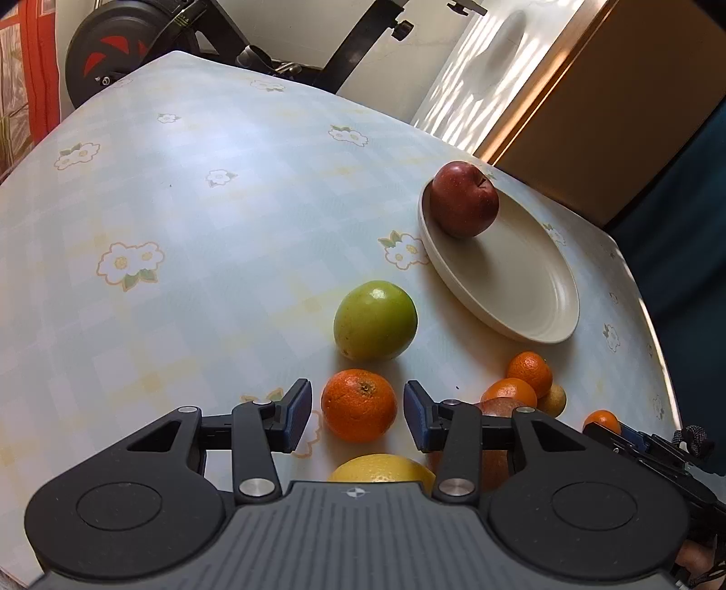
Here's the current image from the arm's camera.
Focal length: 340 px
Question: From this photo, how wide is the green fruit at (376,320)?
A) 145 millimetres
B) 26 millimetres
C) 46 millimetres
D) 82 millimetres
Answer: C

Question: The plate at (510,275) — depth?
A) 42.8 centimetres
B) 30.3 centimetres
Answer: B

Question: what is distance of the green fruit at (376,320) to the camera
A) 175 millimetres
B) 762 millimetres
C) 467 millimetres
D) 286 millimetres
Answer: A

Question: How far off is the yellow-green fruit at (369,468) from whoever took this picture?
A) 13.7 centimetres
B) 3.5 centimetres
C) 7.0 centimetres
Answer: A

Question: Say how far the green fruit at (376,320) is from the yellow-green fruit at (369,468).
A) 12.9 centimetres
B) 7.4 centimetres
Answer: B

